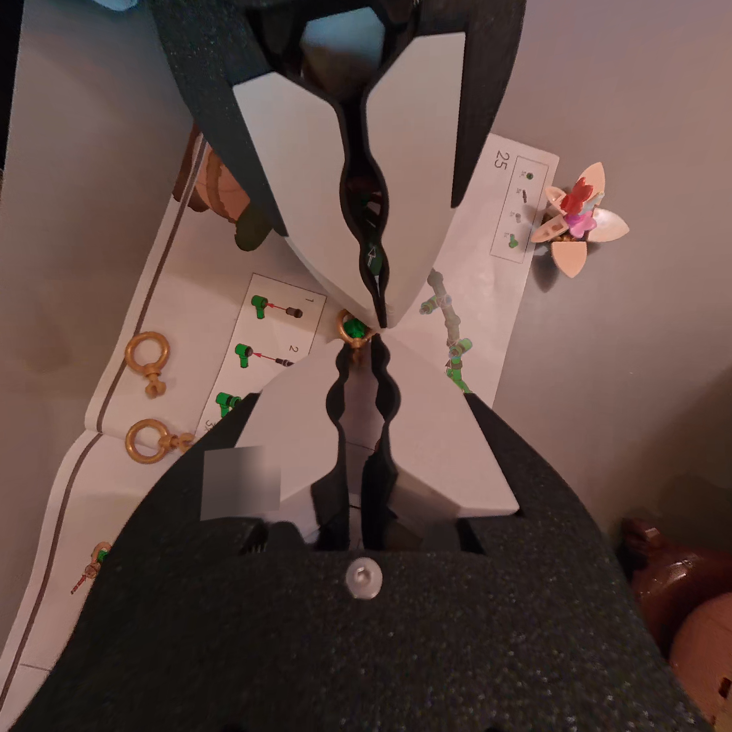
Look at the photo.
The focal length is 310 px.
What's the camera depth reading for the spot at pixel [667, 411]? No need to be exact.
=> 154 mm
How far is the spot at pixel [667, 411] located from the built flower seen at [574, 218]? No need to be exact.
=> 107 mm
How far does the spot at pixel [675, 450] lie from the point of view of this shot? No need to be exact.
=> 153 mm
How far would I have to move to get from the spot at pixel [341, 473] to the spot at pixel [169, 184] in a straight line? No need to be exact.
=> 161 mm
Need depth of the built flower seen at [574, 218] from the camera. No need to be exact.
=> 144 mm
dist the spot at pixel [144, 508] to the spot at pixel [372, 368]? No need to be exact.
=> 90 mm
What's the distance between the spot at pixel [443, 114] and the spot at pixel [675, 450]? No need to be exact.
=> 187 mm
